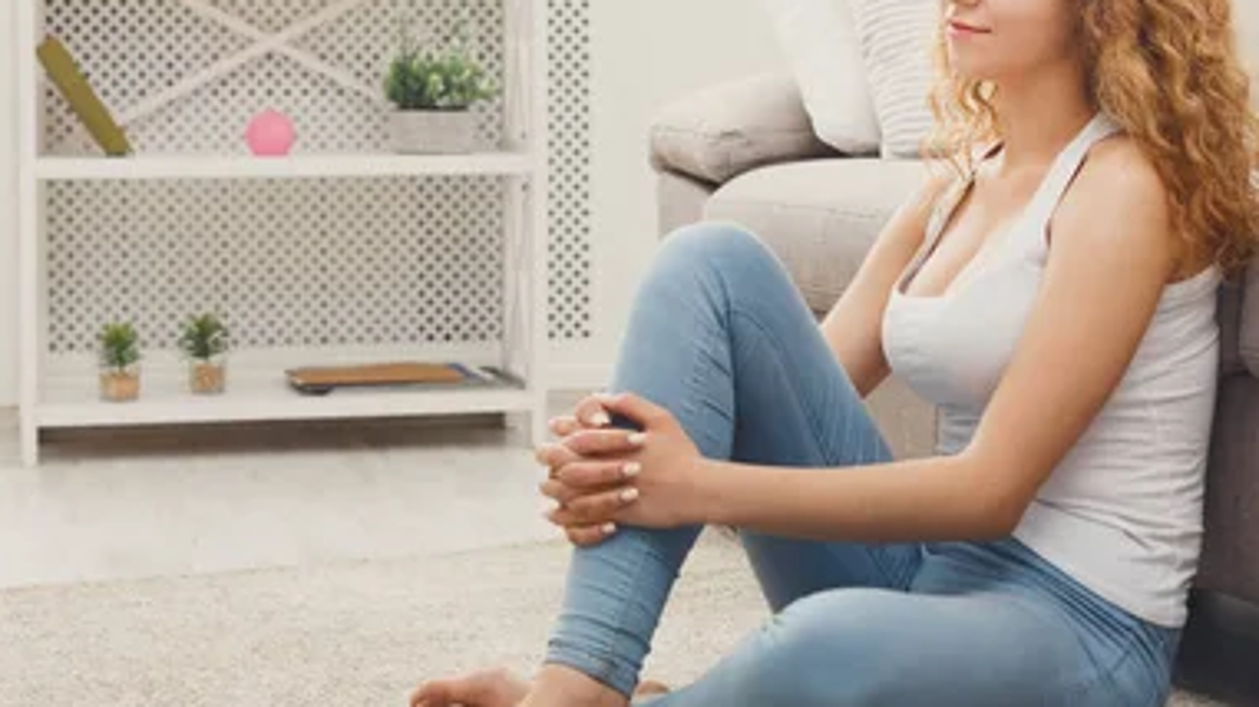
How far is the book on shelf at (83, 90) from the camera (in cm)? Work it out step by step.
Opposite edges: (40, 39), (123, 156)
Actual span ≈ 23.1 cm
Span in pixels = √((123 − 40)² + (156 − 39)²) = 143 px
Focal length ≈ 2510 px
Depth = focal length × actual span / span in pixels = 2510 × 23.1 / 143 = 405.5 cm
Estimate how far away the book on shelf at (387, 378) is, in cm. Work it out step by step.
Opposite edges: (287, 383), (506, 372)
Actual span ≈ 36.5 cm
Span in pixels = √((506 − 287)² + (383 − 372)²) = 219 px
Depth = focal length × actual span / span in pixels = 2510 × 36.5 / 219 = 418.3 cm
